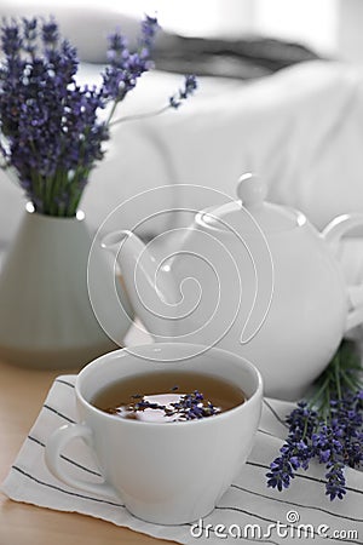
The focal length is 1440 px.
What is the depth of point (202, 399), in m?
0.83
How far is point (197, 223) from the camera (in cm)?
96.0
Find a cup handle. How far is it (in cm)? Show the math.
Position in the image: (61, 469)
Edge pixels: (56, 430), (97, 494)
Size in the image = √((97 − 56)² + (494 − 430)²) = 76 px
Actual size ≈ 4.3 cm
Distance from the camera = focal length × actual size ÷ size in the image = 1440 × 4.3 ÷ 76 = 81.5 cm
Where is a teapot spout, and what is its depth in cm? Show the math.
Position in the image: (144, 281)
Edge pixels: (119, 231), (171, 336)
Size in the image = √((171 − 119)² + (336 − 231)²) = 117 px
Actual size ≈ 7.7 cm
Distance from the camera = focal length × actual size ÷ size in the image = 1440 × 7.7 ÷ 117 = 94.8 cm
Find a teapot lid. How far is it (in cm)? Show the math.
Position in the image: (254, 210)
Edge pixels: (201, 212), (304, 216)
Size in the image = √((304 − 201)² + (216 − 212)²) = 103 px
Actual size ≈ 6.8 cm
Distance from the camera = focal length × actual size ÷ size in the image = 1440 × 6.8 ÷ 103 = 95.1 cm
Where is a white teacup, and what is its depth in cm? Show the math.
Position in the image: (163, 449)
Edge pixels: (47, 464), (260, 411)
Size in the image = √((260 − 47)² + (464 − 411)²) = 219 px
Actual size ≈ 12.3 cm
Distance from the camera = focal length × actual size ÷ size in the image = 1440 × 12.3 ÷ 219 = 80.9 cm
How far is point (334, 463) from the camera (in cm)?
85.4
